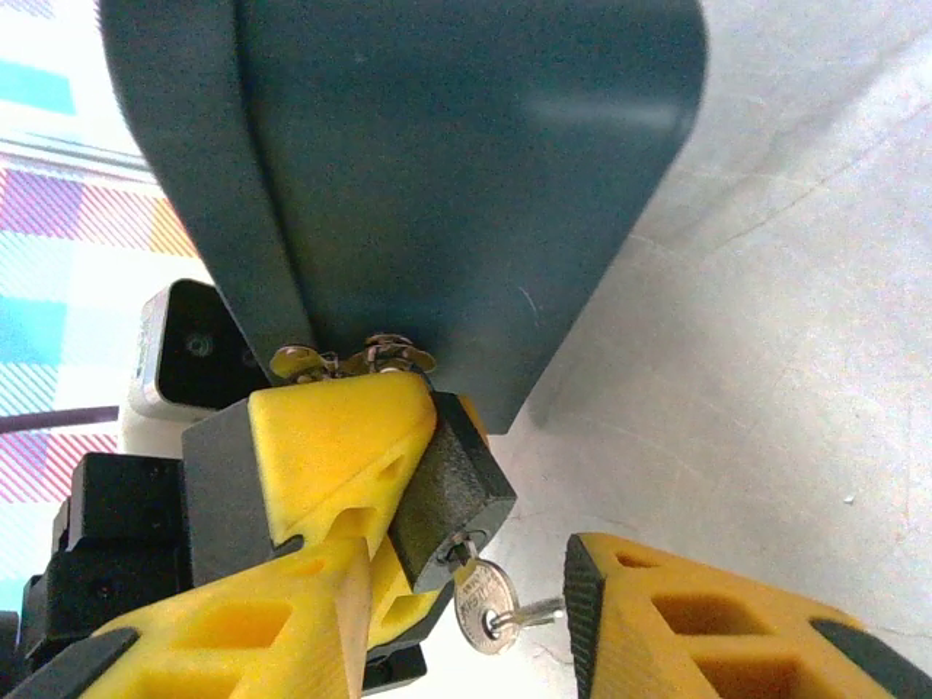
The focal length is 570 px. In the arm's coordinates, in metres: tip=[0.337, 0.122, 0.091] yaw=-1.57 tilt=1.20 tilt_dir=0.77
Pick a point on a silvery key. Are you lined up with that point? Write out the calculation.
Silvery key: pixel (481, 600)
Going straight down, the gripper lands at: (777, 547)
Offset right in the picture ~ -0.012 m
Offset up in the picture ~ -0.007 m
Picture right, in the arm's axes = (cos(yaw), sin(yaw)) = (cos(-1.57), sin(-1.57)) = (0.001, -1.000)
Picture up, in the arm's axes = (-sin(yaw), cos(yaw)) = (1.000, 0.001)
Move = offset right * picture right + offset up * picture up = -0.012 * (0.001, -1.000) + (-0.007) * (1.000, 0.001) = (-0.007, 0.012) m
Target = tip + move = (0.337, 0.122) + (-0.007, 0.012) = (0.330, 0.134) m
Distance to move = sqrt((-0.007)**2 + 0.012**2) = 0.014 m
Lined up (within 0.02 m)? 0.014 < 0.02, so yes
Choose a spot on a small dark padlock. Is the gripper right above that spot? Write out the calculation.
Small dark padlock: pixel (455, 494)
Going straight down, the gripper lands at: (777, 547)
Offset right in the picture ~ -0.013 m
Offset up in the picture ~ 0.012 m
Picture right, in the arm's axes = (cos(yaw), sin(yaw)) = (cos(-1.57), sin(-1.57)) = (0.001, -1.000)
Picture up, in the arm's axes = (-sin(yaw), cos(yaw)) = (1.000, 0.001)
Move = offset right * picture right + offset up * picture up = -0.013 * (0.001, -1.000) + 0.012 * (1.000, 0.001) = (0.012, 0.013) m
Target = tip + move = (0.337, 0.122) + (0.012, 0.013) = (0.349, 0.135) m
Distance to move = sqrt(0.012**2 + 0.013**2) = 0.018 m
Lined up (within 0.02 m)? 0.018 < 0.02, so yes
